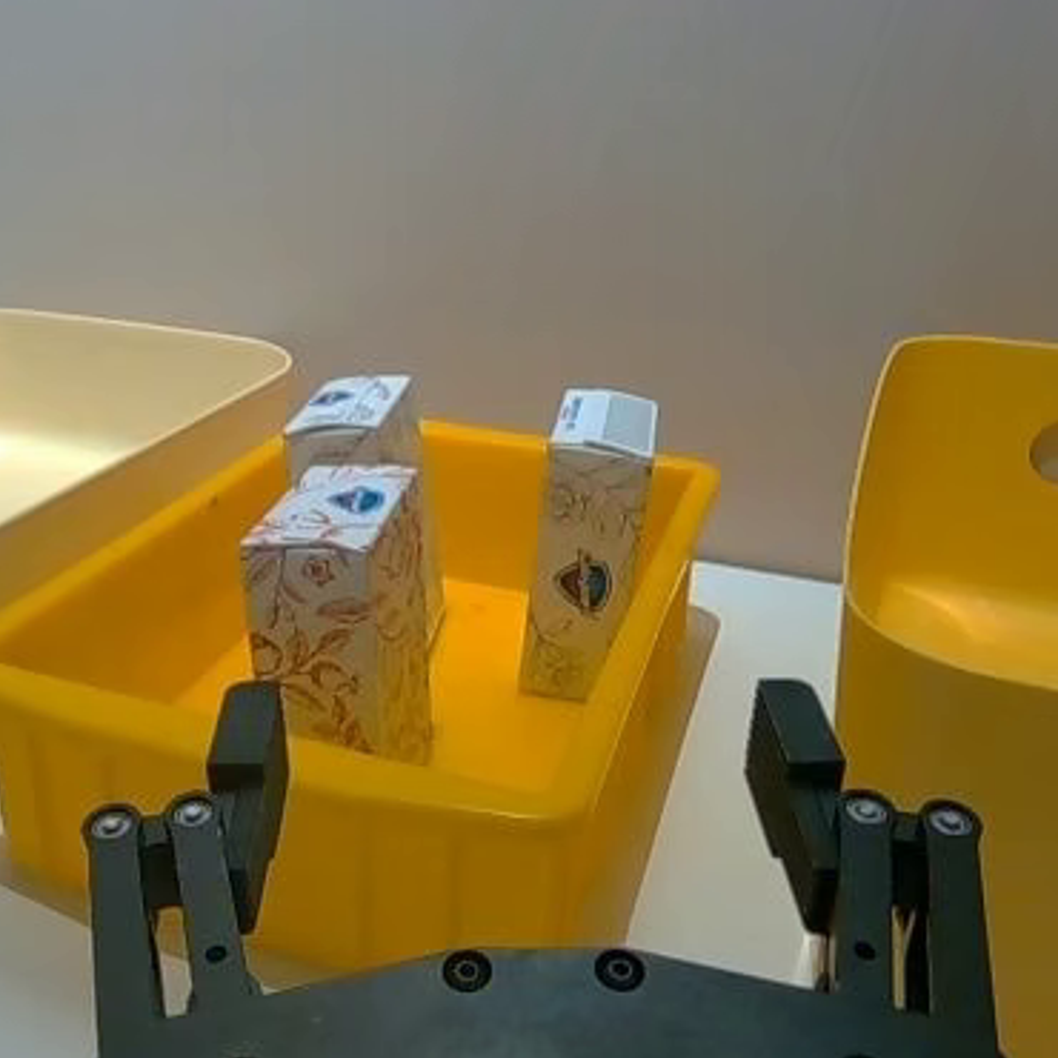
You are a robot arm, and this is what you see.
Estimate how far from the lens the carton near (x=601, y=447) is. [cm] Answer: approx. 37.1 cm
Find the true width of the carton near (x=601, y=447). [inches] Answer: approx. 1.3 in
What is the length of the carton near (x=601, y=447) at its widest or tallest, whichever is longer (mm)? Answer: approx. 112 mm
